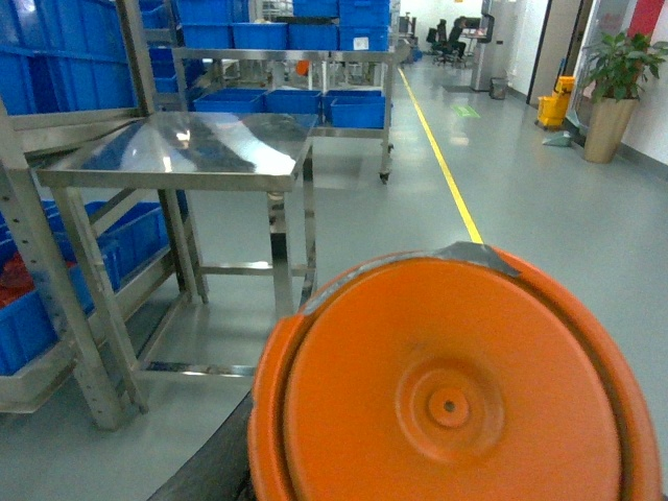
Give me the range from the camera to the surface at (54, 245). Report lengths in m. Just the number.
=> 0.944
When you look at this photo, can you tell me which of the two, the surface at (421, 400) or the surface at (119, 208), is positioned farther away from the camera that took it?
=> surface at (119, 208)
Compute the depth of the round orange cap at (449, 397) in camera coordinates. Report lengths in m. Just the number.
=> 0.076
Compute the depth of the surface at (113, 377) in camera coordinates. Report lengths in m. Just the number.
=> 1.402
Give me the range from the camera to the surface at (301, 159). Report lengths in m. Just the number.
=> 1.000
